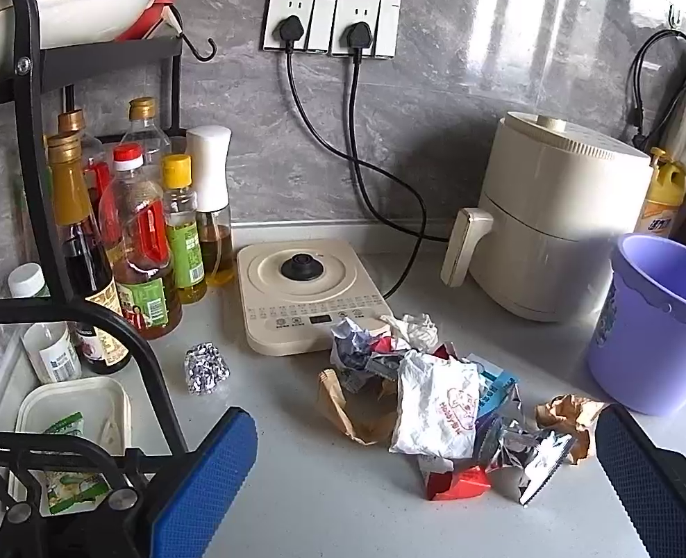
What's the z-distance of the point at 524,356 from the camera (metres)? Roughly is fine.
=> 0.48 metres
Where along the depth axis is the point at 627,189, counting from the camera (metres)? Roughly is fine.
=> 0.43 metres
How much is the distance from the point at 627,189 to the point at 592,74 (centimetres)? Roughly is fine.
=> 29 centimetres
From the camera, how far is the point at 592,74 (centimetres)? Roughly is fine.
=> 58 centimetres
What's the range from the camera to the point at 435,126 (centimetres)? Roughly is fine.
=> 59 centimetres
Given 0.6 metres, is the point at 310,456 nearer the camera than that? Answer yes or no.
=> yes
